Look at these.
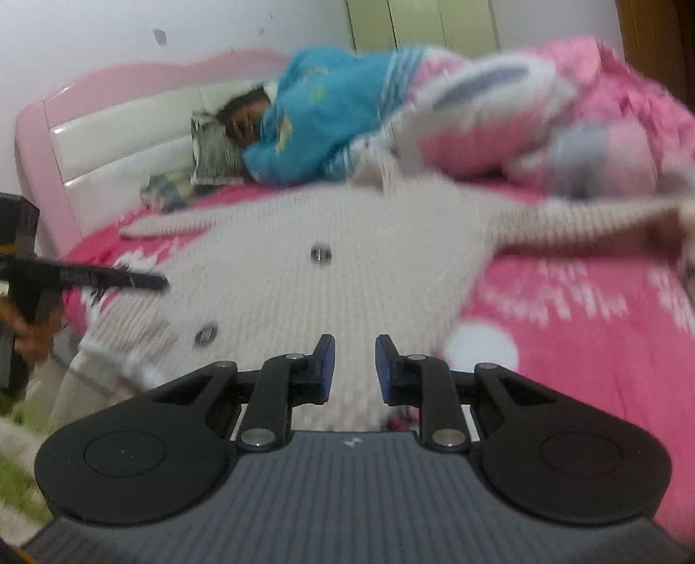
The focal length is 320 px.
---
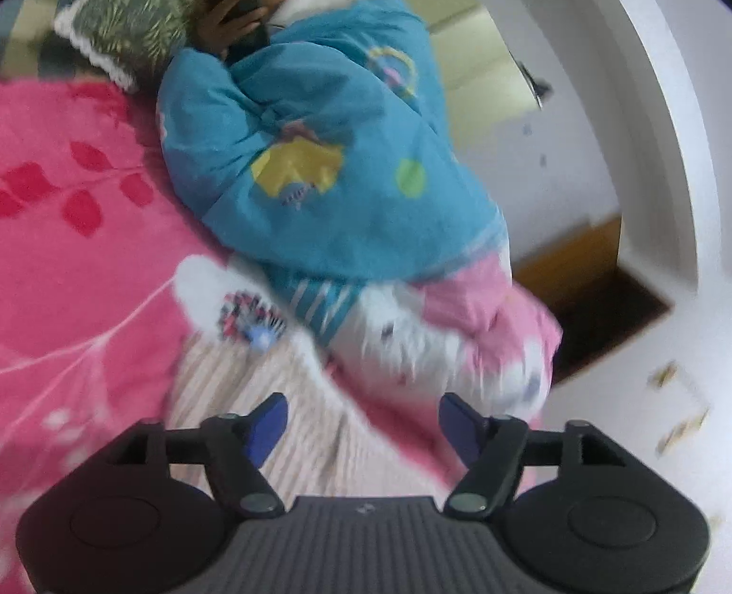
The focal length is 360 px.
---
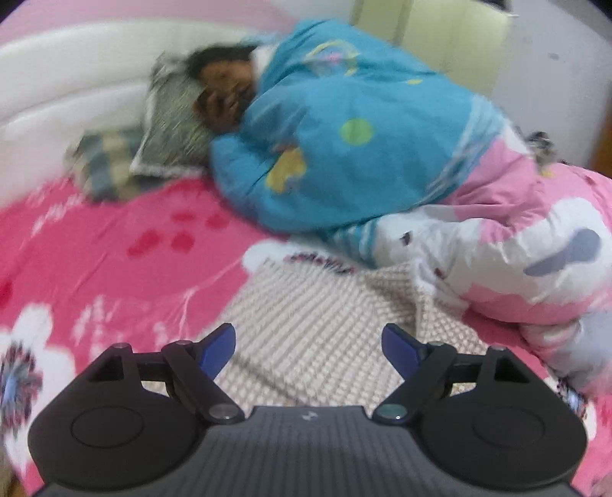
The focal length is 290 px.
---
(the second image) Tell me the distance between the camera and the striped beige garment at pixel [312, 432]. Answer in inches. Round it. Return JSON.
{"estimate_in": 13}
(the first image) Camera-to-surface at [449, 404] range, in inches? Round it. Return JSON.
{"estimate_in": 3}
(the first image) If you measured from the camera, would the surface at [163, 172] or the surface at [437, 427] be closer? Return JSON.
{"estimate": "surface at [437, 427]"}
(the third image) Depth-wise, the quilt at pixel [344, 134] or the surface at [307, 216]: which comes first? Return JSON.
{"estimate": "quilt at pixel [344, 134]"}
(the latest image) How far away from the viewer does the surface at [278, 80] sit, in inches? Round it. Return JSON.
{"estimate_in": 21}
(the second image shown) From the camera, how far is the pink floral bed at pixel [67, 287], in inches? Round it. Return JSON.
{"estimate_in": 8}
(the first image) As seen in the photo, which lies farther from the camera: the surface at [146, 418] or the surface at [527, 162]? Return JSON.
{"estimate": "surface at [527, 162]"}
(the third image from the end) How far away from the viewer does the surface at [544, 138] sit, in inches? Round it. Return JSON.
{"estimate_in": 21}
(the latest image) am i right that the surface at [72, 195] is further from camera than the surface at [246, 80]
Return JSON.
{"estimate": false}
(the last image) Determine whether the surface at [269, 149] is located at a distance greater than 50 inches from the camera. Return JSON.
{"estimate": false}
